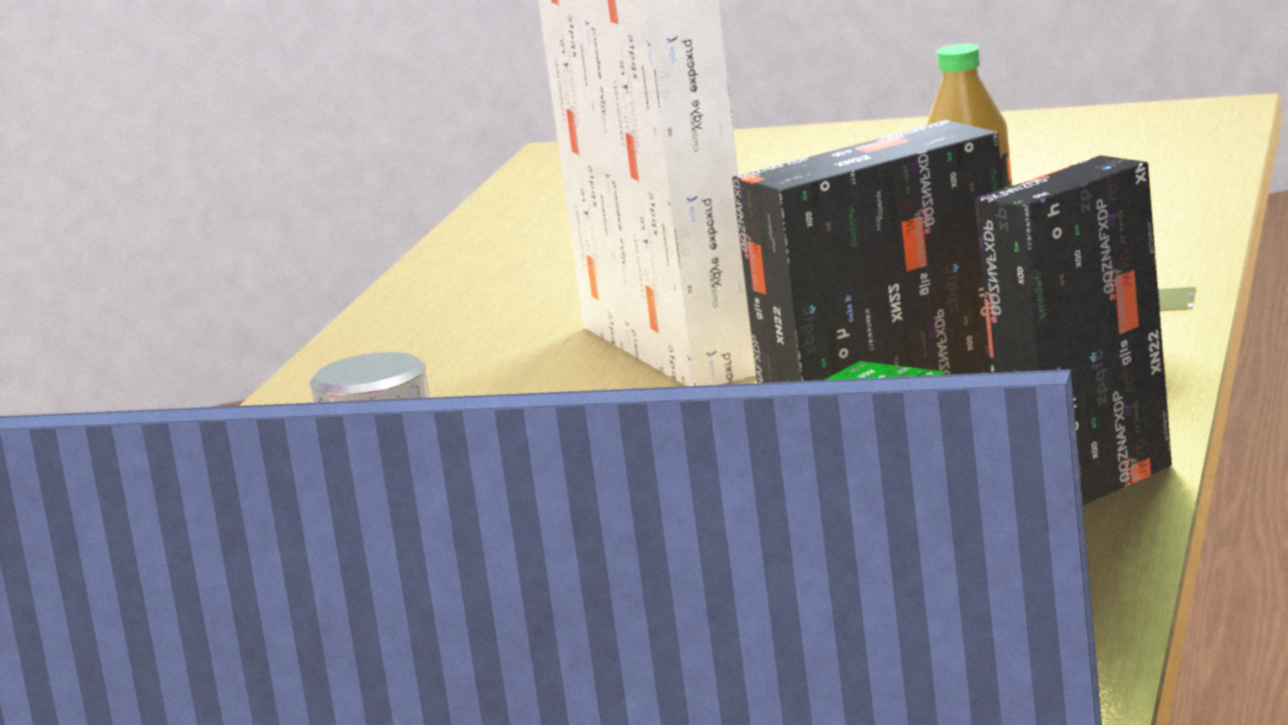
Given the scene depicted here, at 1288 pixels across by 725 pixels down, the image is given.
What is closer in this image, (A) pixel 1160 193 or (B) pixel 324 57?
(A) pixel 1160 193

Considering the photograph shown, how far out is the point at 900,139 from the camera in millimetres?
1968

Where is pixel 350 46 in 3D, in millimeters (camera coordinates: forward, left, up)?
(5032, 491, 528)

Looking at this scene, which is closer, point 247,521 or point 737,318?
point 247,521

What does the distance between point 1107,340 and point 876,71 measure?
3521 mm

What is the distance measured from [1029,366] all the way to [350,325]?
0.78 meters

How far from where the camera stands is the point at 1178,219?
2.40 meters

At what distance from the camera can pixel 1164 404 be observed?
1853mm

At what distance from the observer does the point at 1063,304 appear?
1782 millimetres

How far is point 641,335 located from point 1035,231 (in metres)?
0.51

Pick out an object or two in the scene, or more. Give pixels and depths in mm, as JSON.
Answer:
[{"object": "box", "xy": [869, 255], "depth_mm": 1924}]

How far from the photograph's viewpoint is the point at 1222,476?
420.2 cm

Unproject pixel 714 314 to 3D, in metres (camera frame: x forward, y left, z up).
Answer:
(2.123, -0.050, 0.034)

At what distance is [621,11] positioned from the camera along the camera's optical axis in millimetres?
2092

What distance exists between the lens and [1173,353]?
2.08 meters

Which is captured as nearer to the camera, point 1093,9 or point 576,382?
point 576,382

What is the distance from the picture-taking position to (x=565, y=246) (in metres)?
2.56

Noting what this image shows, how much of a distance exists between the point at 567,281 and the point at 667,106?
0.40 m
